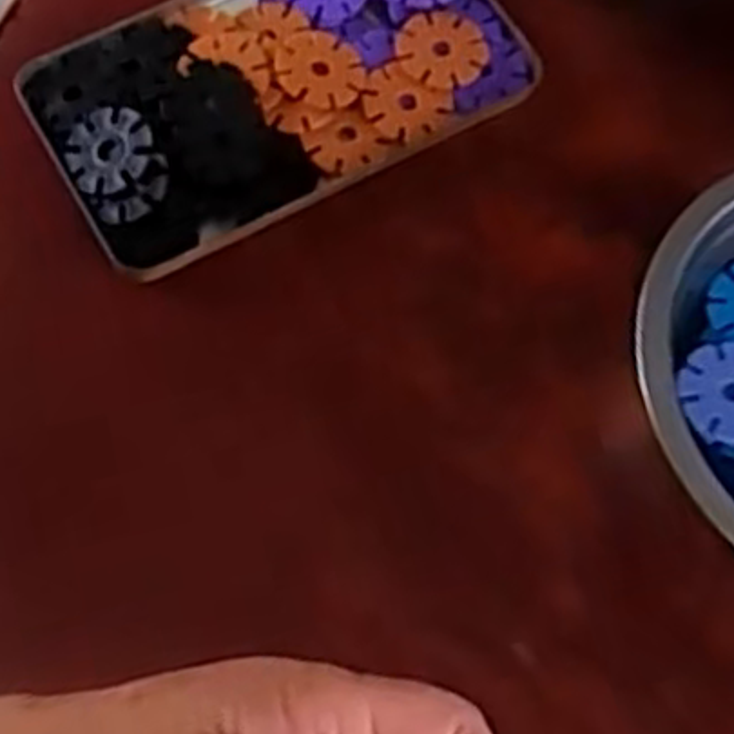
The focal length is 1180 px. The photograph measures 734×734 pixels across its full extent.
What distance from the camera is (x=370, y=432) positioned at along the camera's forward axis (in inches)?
14.78

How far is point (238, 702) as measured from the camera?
9.26 inches

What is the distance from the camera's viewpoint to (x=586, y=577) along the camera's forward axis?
1.203ft

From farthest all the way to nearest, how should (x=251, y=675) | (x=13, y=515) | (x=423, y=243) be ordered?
(x=423, y=243) > (x=13, y=515) > (x=251, y=675)

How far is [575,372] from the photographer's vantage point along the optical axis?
39.3 cm

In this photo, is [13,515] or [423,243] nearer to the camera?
[13,515]

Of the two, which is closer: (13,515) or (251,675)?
(251,675)

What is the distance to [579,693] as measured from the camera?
353 mm

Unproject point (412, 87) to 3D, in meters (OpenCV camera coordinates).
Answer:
(0.015, -0.098, 0.411)

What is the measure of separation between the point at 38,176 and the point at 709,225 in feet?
0.706

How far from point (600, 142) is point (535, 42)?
4.3 cm

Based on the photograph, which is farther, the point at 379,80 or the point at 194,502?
the point at 379,80

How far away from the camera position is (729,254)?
389 millimetres

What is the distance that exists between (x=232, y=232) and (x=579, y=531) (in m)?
0.144

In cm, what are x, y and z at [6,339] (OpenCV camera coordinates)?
(-11.6, -0.9, 37.0)

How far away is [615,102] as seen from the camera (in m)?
0.425

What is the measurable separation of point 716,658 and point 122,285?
213 millimetres

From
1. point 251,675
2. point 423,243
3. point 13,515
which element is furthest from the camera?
point 423,243

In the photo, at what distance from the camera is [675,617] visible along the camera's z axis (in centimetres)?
36.6

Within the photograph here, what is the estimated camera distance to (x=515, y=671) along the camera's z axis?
1.160ft

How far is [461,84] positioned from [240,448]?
0.151 m

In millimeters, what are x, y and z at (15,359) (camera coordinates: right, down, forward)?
(-113, -2, 369)

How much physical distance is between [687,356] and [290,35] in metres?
0.172
